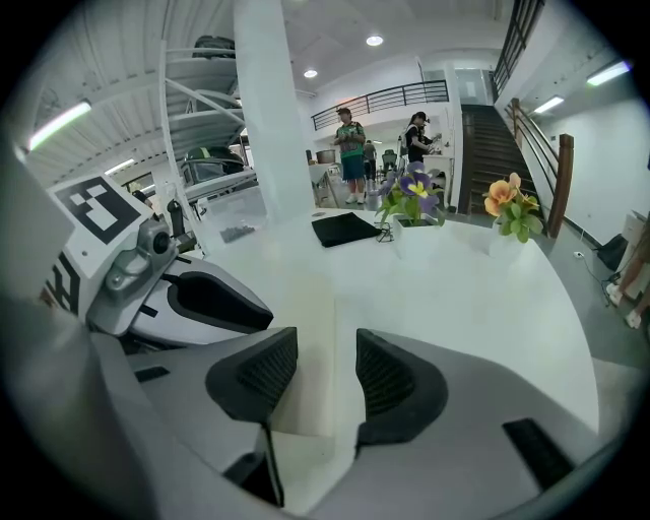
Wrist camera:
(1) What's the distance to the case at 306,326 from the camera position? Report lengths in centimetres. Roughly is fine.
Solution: 18 cm
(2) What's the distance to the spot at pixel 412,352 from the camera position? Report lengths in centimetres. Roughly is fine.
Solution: 6 cm
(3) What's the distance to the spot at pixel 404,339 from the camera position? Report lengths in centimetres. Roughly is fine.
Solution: 8 cm
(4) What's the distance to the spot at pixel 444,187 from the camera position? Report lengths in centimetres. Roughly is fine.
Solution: 197 cm
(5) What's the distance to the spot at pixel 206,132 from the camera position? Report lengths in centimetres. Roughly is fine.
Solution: 79 cm
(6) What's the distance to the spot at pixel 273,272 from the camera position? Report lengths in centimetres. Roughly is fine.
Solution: 30 cm
